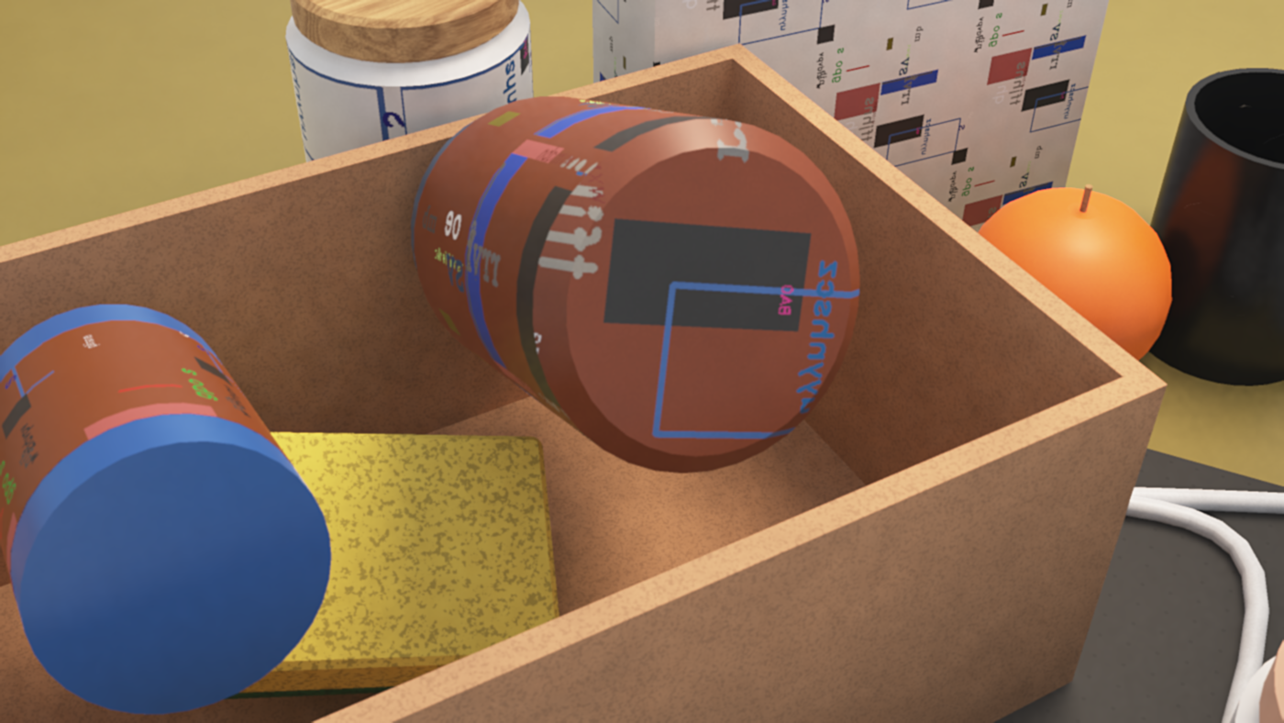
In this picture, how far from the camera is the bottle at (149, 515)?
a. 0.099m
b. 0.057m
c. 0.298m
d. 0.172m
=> c
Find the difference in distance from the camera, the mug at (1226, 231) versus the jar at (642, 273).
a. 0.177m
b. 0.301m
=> a
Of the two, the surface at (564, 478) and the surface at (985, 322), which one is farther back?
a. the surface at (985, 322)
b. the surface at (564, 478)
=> b
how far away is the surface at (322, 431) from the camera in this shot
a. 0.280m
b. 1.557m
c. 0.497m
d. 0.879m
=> c
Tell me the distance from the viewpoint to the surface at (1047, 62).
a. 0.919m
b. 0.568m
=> b
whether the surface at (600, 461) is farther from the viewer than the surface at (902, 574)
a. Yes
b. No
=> a
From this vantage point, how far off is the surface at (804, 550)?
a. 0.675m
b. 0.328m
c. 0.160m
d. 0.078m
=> b
